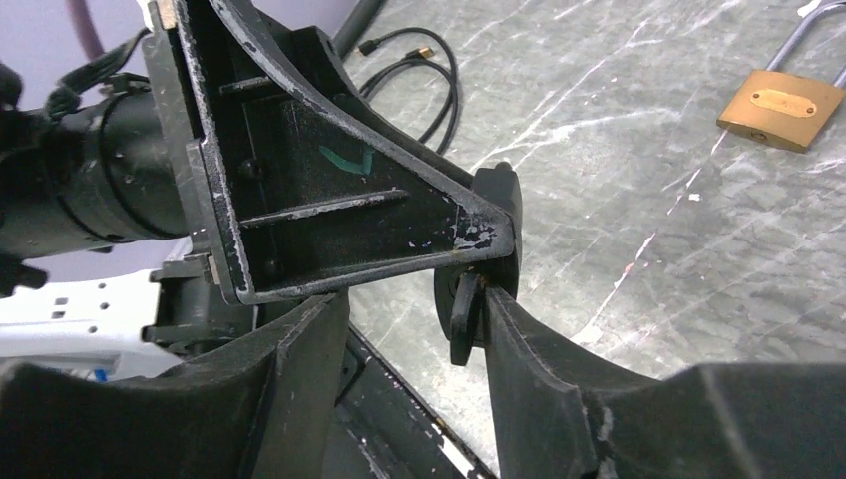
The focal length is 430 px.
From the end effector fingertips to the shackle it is 36 centimeters.
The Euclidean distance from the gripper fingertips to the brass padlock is 30 centimeters.
